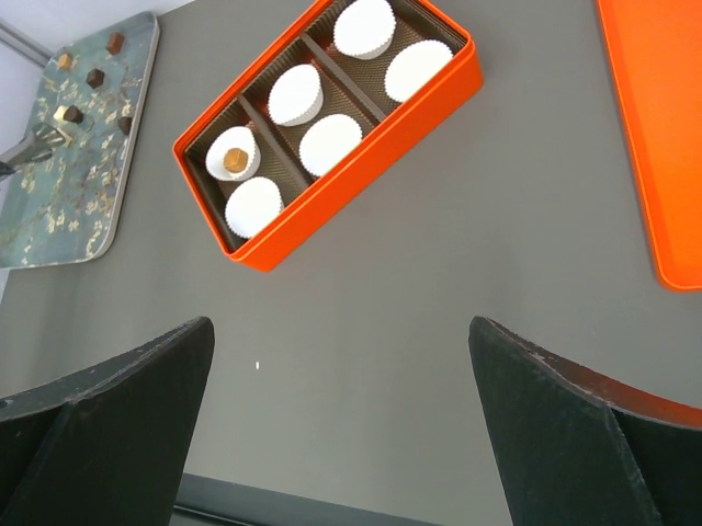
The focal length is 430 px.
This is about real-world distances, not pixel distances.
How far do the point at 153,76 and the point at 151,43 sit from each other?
0.059 metres

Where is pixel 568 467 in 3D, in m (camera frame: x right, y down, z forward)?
(0.043, 0.039, 0.083)

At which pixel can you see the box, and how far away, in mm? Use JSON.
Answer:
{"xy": [362, 164], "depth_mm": 427}

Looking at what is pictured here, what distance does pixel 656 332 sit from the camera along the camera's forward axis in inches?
12.56

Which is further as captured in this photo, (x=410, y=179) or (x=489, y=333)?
(x=410, y=179)

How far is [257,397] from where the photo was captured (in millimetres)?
452

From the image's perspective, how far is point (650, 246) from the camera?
13.17 inches

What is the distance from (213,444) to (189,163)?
12.92 inches

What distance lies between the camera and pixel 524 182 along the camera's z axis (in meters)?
0.391

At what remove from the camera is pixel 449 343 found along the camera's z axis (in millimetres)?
382

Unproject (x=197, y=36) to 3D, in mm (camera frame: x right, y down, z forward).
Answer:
(-240, -361, 667)

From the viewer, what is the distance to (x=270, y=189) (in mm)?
476

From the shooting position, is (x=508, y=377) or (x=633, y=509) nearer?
(x=633, y=509)

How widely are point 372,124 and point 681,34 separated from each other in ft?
0.918

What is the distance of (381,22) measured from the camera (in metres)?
0.474

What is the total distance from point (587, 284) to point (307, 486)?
308mm

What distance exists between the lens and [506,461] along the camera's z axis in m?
0.115

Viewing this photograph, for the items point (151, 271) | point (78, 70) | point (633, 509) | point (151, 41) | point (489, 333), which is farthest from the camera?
point (78, 70)
